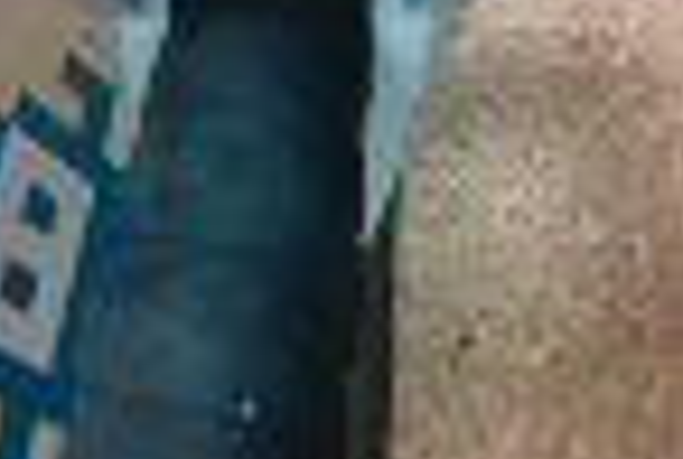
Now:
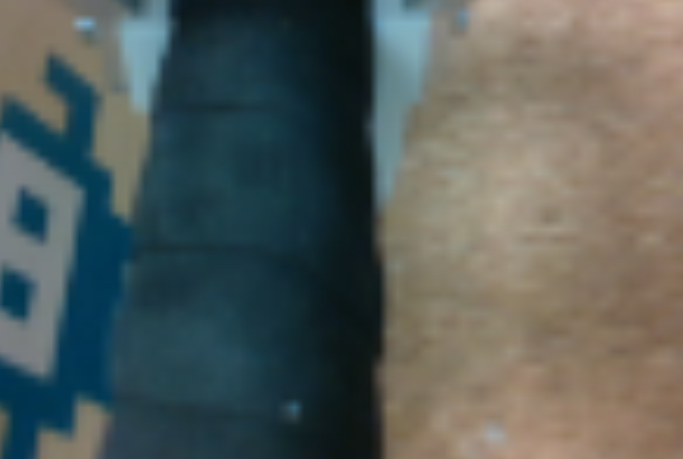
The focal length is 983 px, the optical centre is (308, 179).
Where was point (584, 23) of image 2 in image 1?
out of view
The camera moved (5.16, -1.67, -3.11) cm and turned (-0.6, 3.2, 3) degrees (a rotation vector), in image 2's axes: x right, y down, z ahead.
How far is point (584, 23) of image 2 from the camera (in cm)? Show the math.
Match in image 1: out of view, so can't triangulate
Estimated depth: about 29.1 cm
